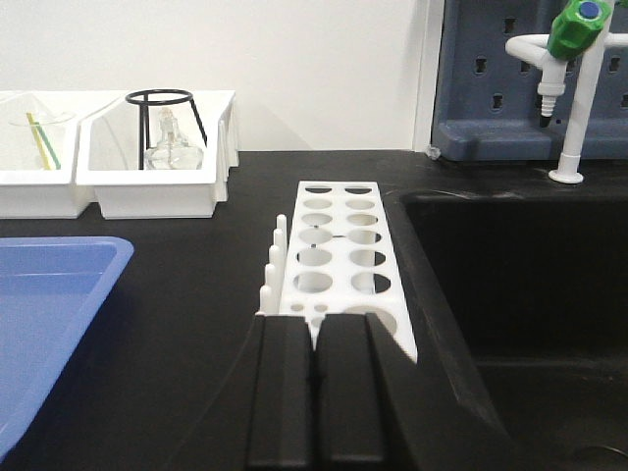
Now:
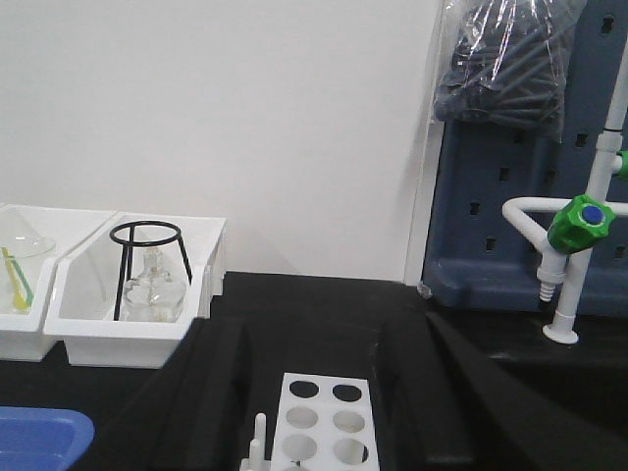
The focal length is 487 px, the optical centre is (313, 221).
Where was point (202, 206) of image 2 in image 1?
[211, 86]
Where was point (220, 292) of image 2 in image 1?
[236, 164]
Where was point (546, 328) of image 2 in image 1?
[552, 172]
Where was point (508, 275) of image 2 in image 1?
[515, 129]
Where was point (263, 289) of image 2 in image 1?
[277, 162]
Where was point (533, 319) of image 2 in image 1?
[540, 168]
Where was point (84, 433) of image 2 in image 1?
[124, 251]
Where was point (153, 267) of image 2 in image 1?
[170, 132]
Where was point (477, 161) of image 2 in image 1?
[481, 13]
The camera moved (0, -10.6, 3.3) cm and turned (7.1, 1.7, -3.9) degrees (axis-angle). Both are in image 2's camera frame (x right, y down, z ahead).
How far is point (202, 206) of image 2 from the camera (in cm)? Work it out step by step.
Match in image 1: (211, 86)
Lens distortion: small
Without the rotation = (211, 86) rotated by (-7.1, -1.7, 3.9) degrees = (206, 142)
Parallax in y = 142 - 206 = -64 px
Pixels from centre = 142 - 221 = -79 px
Depth = (focal length * move down - pixels from centre * move ahead) / parallax = (487 * (-10.6) - (-79) * 3.3) / (-64) = (-5162.2 - (-260.7)) / (-64) = -4901.5 / (-64) = 76.6 cm
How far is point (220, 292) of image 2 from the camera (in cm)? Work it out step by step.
Match in image 1: (236, 164)
Lens distortion: small
Without the rotation = (236, 164) rotated by (-7.1, -1.7, 3.9) degrees = (224, 219)
Parallax in y = 219 - 292 = -73 px
Pixels from centre = 219 - 221 = -2 px
Depth = (focal length * move down - pixels from centre * move ahead) / parallax = (487 * (-10.6) - (-2) * 3.3) / (-73) = (-5162.2 - (-6.6)) / (-73) = -5155.6 / (-73) = 70.6 cm
